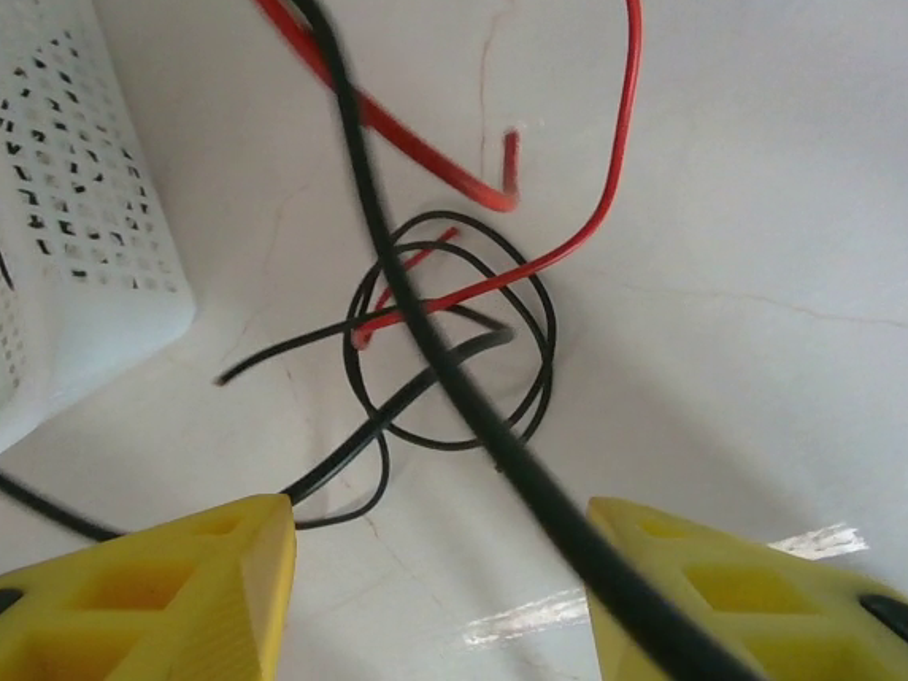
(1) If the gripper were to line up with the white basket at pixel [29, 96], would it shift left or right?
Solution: From what I can see, left.
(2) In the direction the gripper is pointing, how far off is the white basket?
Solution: The white basket is 194 millimeters ahead.
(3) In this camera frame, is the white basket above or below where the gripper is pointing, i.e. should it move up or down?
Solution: Direction: up.
